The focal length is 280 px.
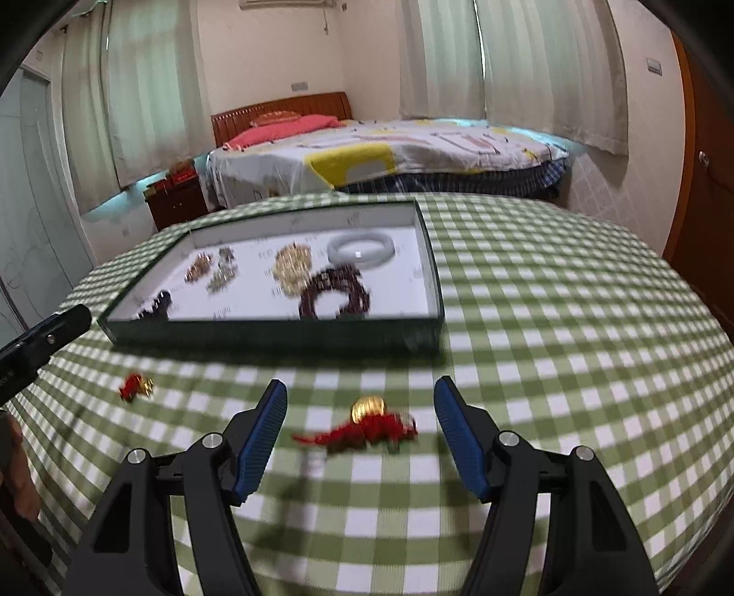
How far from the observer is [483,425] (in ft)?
0.253

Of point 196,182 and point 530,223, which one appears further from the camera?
point 196,182

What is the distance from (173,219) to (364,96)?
205.0 centimetres

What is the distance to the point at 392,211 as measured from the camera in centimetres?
31.8

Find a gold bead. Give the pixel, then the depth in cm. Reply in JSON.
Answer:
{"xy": [369, 408], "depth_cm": 14.8}

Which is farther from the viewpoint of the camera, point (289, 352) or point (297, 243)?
point (297, 243)

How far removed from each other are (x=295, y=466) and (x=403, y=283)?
168mm

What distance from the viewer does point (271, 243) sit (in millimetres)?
338

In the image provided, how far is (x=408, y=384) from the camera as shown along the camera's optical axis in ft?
0.532

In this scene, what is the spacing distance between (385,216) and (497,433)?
29.2cm

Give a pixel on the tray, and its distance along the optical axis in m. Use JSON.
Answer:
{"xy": [275, 333], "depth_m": 0.172}

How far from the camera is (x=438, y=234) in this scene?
1.023 feet

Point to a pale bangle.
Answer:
(363, 248)

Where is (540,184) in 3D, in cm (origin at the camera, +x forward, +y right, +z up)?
(101.8, 85.4, 61.1)

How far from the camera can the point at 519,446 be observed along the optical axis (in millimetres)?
64

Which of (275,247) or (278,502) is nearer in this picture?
(278,502)

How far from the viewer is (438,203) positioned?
38.1 centimetres

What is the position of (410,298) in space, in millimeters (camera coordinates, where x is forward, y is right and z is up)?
(221, 41, 13)

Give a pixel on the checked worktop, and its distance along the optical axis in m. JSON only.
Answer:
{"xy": [551, 321], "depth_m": 0.184}

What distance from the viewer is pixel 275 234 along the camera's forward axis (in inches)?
13.76

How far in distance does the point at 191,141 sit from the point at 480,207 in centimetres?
242.2
